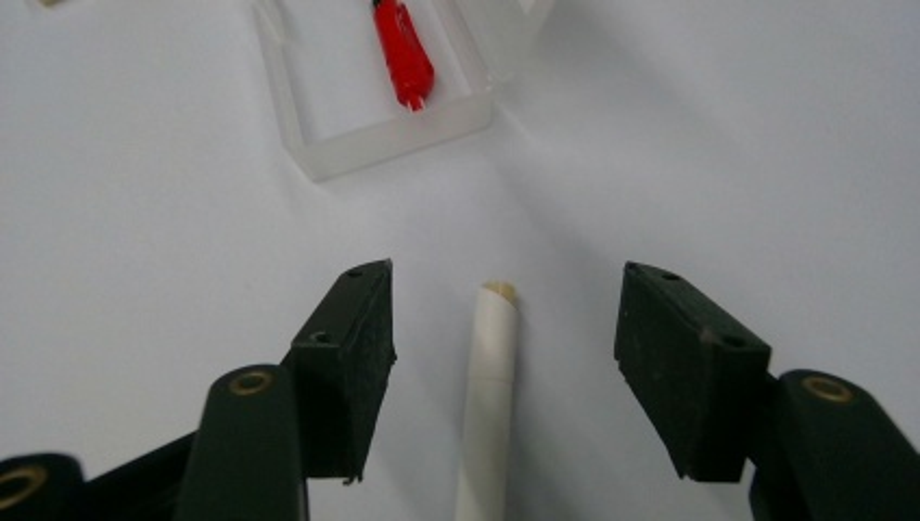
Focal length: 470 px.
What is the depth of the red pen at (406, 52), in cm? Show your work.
Real size ≈ 1.4 cm
Opposite edges: (387, 58), (422, 48)
Size in pixels = √((422 − 387)² + (58 − 48)²) = 36 px
Depth = focal length × real size / size in pixels = 470 × 1.4 / 36 = 18.3 cm
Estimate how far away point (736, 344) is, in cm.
6.9
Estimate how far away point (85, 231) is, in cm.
16.8
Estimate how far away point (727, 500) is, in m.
0.116
